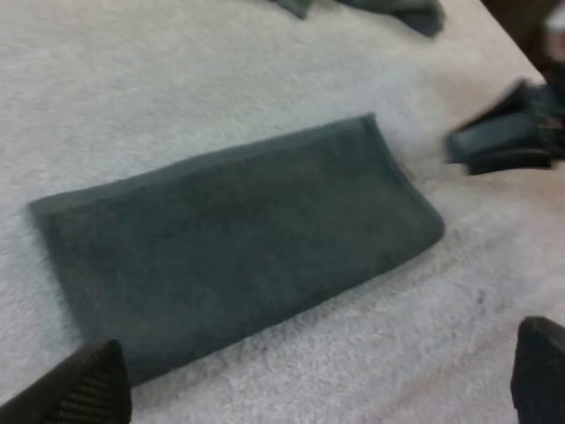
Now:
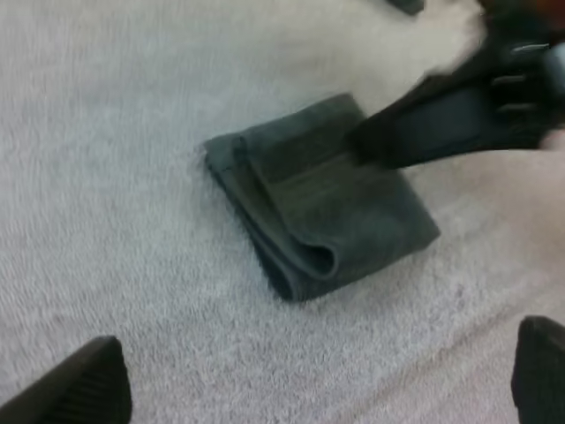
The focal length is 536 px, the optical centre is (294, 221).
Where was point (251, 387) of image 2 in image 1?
[279, 390]
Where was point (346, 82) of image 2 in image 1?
[365, 102]
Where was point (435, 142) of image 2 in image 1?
moved
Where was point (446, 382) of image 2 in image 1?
[469, 386]
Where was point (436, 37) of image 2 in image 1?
[452, 54]
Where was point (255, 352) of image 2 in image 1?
[283, 357]
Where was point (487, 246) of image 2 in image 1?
[508, 255]
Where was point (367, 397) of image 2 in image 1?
[391, 401]
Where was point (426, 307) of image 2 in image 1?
[448, 314]
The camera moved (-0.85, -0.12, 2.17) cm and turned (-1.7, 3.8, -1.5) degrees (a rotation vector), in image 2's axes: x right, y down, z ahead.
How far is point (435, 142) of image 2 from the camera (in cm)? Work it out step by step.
Same point in image 1: it moved, so can't triangulate
Depth by eye ≈ 25.0 cm
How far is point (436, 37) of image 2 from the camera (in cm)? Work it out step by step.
Same point in image 1: (452, 54)
Lens distortion: small
Without the rotation = (452, 54) rotated by (1.7, -3.8, 1.5) degrees = (420, 43)
Disparity in x = 420 − 436 = -16 px
Pixels from centre = 420 − 294 = 126 px
Depth = (focal length × move right − pixels from centre × move ahead) ÷ disparity = (536 × (-0.85) − 126 × 2.17) ÷ (-16) = (-455.6 − 273.42) ÷ (-16) = -729.02 ÷ (-16) = 45.6 cm
